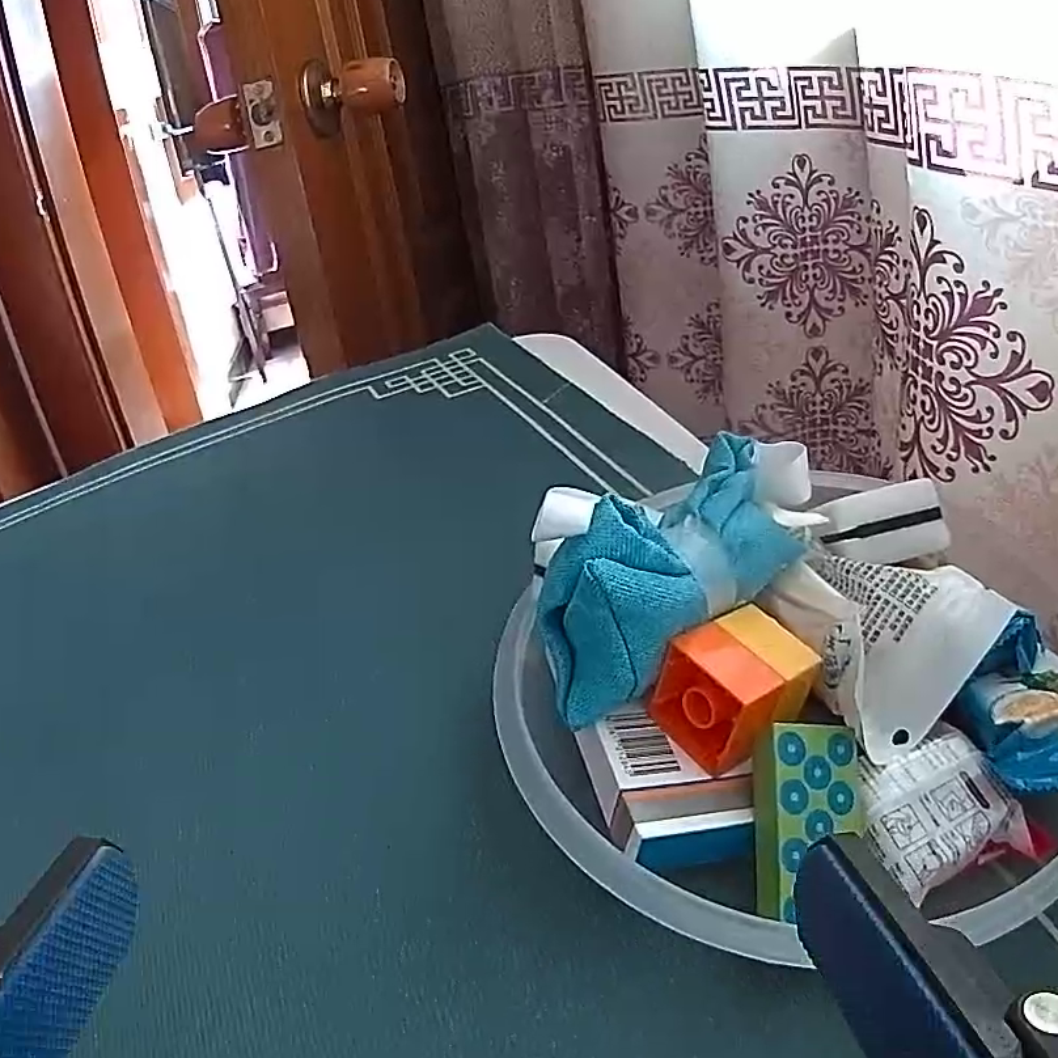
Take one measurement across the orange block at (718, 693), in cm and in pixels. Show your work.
Actual size ≈ 4.9 cm
Edge pixels: (669, 739), (788, 630)
Size in the image = √((788 − 669)² + (739 − 630)²) = 161 px
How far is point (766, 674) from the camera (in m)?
0.219
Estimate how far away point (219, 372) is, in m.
2.811
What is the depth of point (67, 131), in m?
1.194
